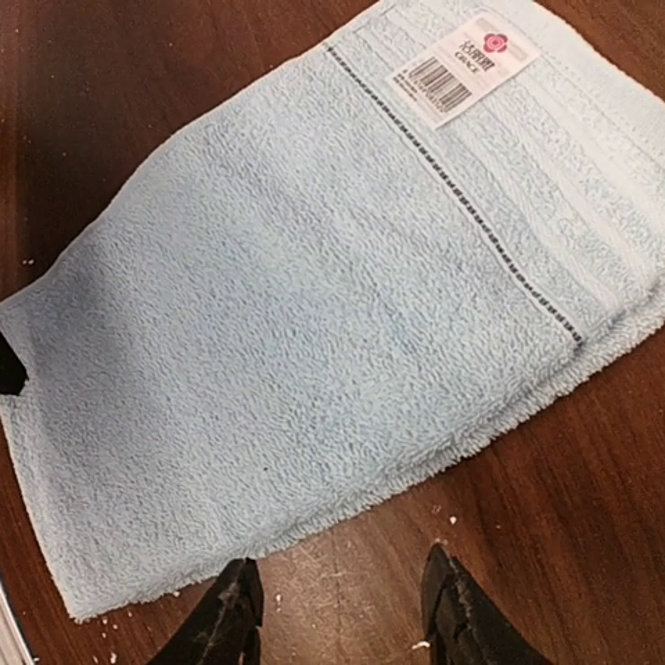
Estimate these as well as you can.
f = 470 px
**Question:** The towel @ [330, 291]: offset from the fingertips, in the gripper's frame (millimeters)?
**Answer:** 3 left, then 37 up, then 82 forward

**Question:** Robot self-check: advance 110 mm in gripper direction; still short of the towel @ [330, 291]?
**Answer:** no

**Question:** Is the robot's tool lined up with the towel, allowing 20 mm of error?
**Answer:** no

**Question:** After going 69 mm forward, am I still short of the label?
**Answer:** yes

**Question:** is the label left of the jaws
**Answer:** no

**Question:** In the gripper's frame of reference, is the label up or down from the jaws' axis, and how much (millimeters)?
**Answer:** 121 up

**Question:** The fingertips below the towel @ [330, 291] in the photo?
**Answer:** yes

